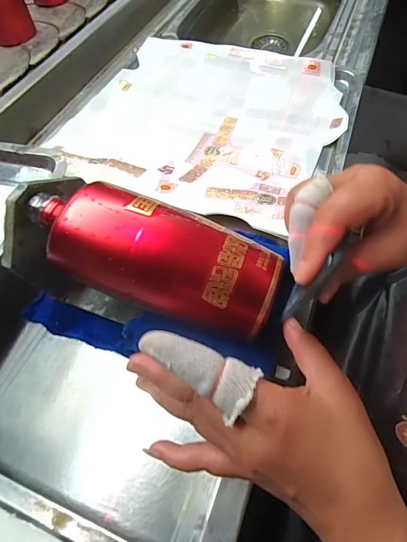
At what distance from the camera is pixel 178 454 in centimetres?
26.6

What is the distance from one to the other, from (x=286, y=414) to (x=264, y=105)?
41.3cm

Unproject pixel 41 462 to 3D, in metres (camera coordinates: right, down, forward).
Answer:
(-0.122, 0.143, 0.342)

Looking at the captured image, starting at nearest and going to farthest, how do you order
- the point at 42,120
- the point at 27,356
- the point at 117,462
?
the point at 117,462, the point at 27,356, the point at 42,120

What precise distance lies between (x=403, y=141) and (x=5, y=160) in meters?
1.118

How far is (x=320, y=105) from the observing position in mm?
434

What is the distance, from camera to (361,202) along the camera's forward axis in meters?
0.190

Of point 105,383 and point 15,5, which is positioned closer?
point 105,383

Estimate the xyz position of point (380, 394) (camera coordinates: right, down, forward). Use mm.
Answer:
(163, 106, 323)

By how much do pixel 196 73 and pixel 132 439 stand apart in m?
0.483

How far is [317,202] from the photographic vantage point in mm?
203

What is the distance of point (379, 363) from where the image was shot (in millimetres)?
334

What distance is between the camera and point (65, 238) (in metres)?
0.274

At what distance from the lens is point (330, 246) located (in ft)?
0.639

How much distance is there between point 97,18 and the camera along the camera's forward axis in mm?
587

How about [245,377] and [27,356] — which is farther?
[27,356]

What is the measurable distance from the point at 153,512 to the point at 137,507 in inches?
0.48

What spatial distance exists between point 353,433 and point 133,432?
0.192m

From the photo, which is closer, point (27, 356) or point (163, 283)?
point (163, 283)

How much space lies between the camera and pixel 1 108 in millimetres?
512

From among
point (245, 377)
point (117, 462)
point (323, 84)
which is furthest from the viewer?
point (323, 84)

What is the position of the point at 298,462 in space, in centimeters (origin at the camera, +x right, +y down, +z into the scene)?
(5.5, 9.8, 20.9)

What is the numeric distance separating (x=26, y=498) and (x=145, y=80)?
51.1cm
